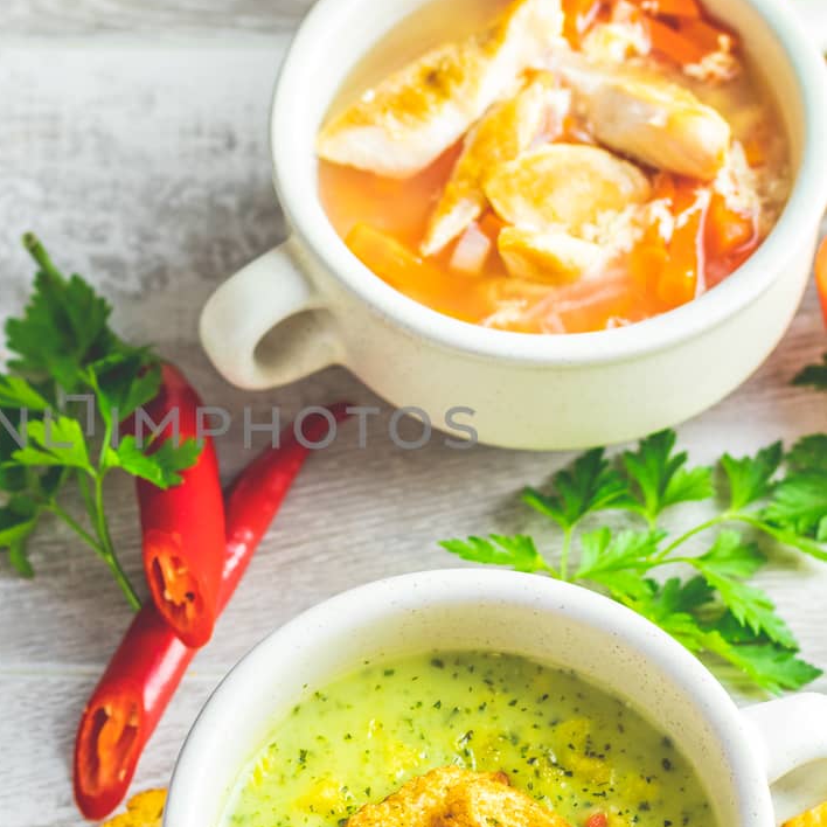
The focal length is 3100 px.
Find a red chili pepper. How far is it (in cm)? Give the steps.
Location: (160, 646)
Edges: (75, 796), (340, 403)
Apparent size = √((340 − 75)² + (796 − 403)²) = 474 px
Physical size ≈ 10.0 cm
Depth = focal length × physical size / apparent size = 3100 × 10.0 / 474 = 65.4 cm
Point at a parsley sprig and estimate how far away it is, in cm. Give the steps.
Location: (56, 428)
Edges: (33, 574), (75, 275)
Apparent size = √((75 − 33)² + (574 − 275)²) = 302 px
Physical size ≈ 6.6 cm
Depth = focal length × physical size / apparent size = 3100 × 6.6 / 302 = 67.7 cm
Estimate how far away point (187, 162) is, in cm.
72.6
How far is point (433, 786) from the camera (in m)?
0.584
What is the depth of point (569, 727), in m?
0.592
